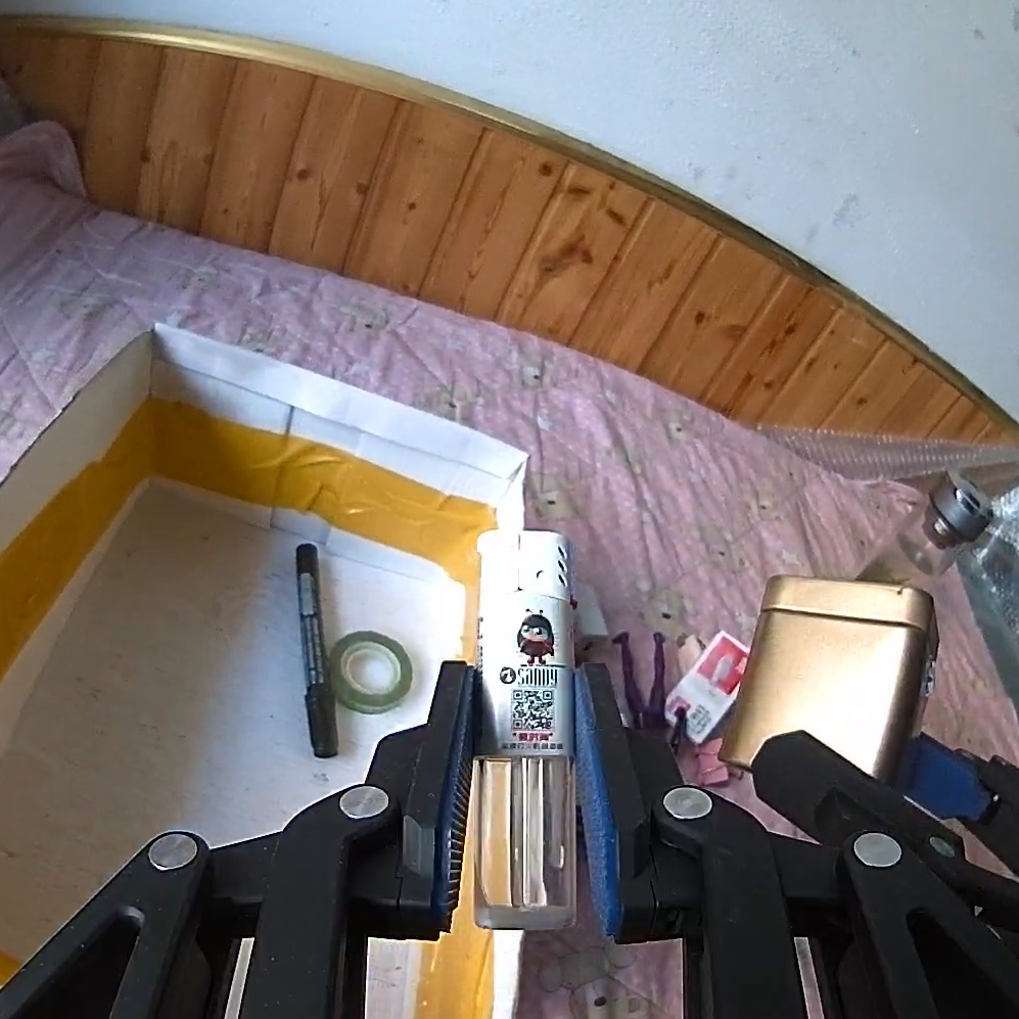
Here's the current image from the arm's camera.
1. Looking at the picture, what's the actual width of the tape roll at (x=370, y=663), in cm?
4.5cm
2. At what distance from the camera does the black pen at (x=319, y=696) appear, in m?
0.304m
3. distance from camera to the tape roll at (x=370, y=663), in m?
0.338m
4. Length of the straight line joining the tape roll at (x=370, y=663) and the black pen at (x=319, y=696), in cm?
4.1cm
